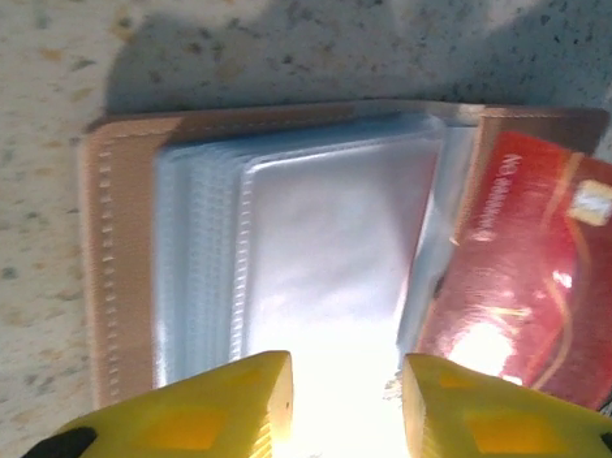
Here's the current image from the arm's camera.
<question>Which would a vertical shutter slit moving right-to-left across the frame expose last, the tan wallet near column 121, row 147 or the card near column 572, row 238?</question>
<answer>The tan wallet</answer>
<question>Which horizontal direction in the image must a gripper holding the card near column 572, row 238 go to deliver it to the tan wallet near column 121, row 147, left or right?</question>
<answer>Left</answer>
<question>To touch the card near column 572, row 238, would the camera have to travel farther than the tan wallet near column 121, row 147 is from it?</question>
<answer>Yes</answer>
